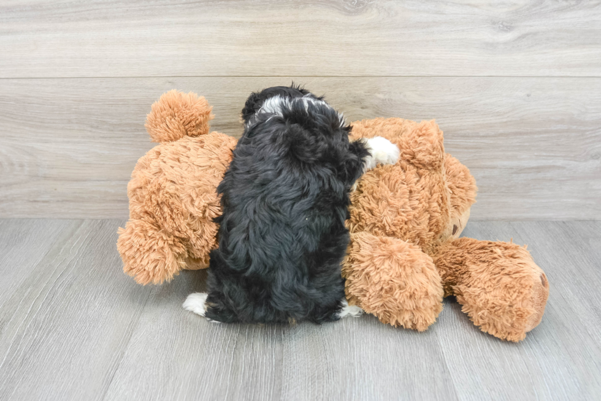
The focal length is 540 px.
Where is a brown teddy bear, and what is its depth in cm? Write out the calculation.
Pixel: (378, 225)
Opposite edges: (132, 173), (543, 274)
Size in the image = √((543 - 132)² + (274 - 173)²) = 423 px
Physical size ≈ 47.1 cm
Depth = focal length × physical size / size in the image = 540 × 47.1 / 423 = 60.1 cm
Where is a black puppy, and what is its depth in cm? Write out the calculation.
Pixel: (286, 212)
Opposite edges: (259, 322), (314, 96)
Size in the image = √((314 - 259)² + (322 - 96)²) = 233 px
Physical size ≈ 24.4 cm
Depth = focal length × physical size / size in the image = 540 × 24.4 / 233 = 56.5 cm
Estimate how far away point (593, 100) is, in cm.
72.9
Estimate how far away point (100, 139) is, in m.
0.766
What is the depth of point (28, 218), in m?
0.841
